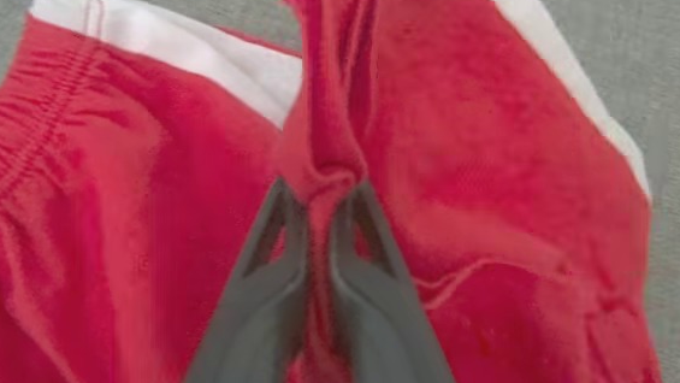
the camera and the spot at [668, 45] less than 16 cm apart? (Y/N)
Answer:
N
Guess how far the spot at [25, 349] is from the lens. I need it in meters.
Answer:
0.141 m
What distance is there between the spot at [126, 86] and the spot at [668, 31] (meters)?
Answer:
0.180 m
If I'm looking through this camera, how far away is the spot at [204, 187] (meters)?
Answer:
0.152 m
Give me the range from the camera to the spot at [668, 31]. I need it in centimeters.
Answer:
20.1 cm
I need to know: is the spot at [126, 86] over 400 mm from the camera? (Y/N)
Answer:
N
